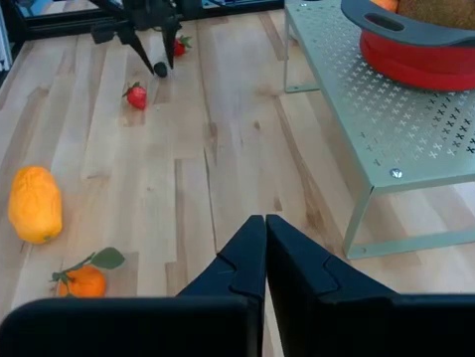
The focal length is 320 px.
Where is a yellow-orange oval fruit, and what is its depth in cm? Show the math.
Pixel: (35, 209)
Endpoints: (34, 166), (34, 243)
Size in the image = 243 - 166 = 77 px
Actual size ≈ 9.5 cm
Depth = focal length · actual size / size in the image = 320 · 9.5 / 77 = 39.5 cm
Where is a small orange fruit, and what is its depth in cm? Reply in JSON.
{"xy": [87, 282], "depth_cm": 32.3}
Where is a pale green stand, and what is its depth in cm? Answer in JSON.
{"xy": [432, 138], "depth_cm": 27.6}
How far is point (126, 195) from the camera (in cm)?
42.3
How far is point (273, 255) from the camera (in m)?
0.089
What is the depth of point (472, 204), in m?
0.391
